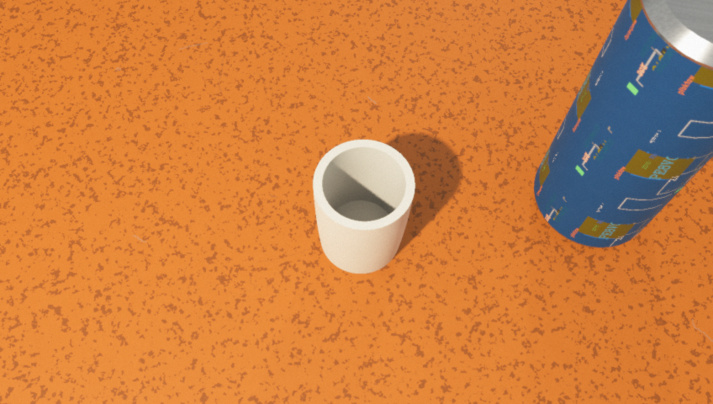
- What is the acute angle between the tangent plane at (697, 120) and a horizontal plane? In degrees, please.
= 90
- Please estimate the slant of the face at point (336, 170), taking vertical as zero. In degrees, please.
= 1
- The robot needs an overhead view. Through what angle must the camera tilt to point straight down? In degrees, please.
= 26
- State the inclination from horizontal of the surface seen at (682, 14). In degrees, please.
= 0
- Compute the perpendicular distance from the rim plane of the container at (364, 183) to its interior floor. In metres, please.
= 0.044
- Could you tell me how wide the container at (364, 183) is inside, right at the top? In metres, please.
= 0.032
